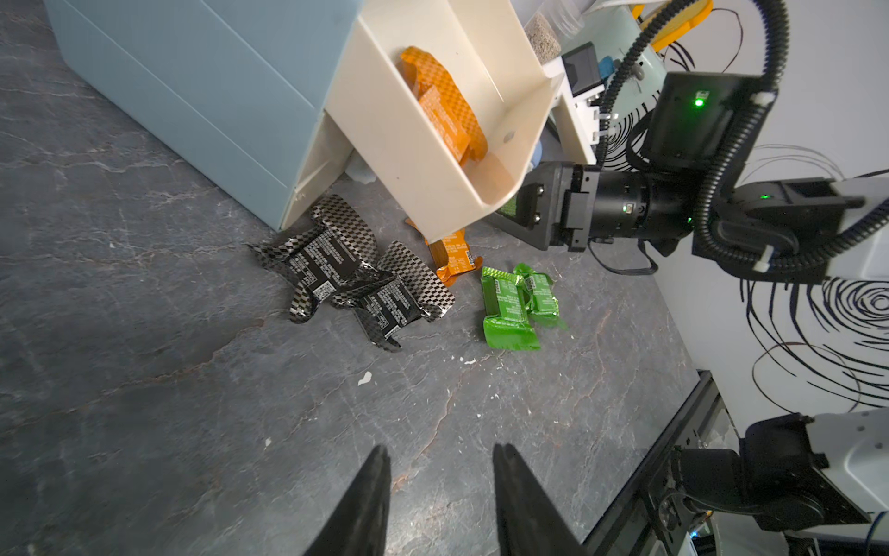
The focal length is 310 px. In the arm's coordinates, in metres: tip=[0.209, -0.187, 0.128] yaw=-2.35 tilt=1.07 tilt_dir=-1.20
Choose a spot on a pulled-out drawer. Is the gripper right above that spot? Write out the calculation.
Pulled-out drawer: at (395, 158)
Where the gripper would land: (317, 451)
Offset right in the image ≈ -0.023 m, after correcting for the viewing angle (in raw pixels, the point is right of the landing spot)
Offset up in the image ≈ 0.106 m
Image right, in the arm's axes = (cos(yaw), sin(yaw)) = (cos(-2.35), sin(-2.35)) = (-0.703, -0.711)
Image up, in the arm's axes = (-sin(yaw), cos(yaw)) = (0.711, -0.703)
Move = offset right × image right + offset up × image up = -0.023 × (-0.703, -0.711) + 0.106 × (0.711, -0.703) = (0.092, -0.058) m
Target = tip + move = (0.209, -0.187) + (0.092, -0.058) = (0.301, -0.245) m
Length of the move = √(0.092² + (-0.058)²) = 0.109 m
Lined up (within 0.02 m)? 0.109 ≥ 0.02, so no
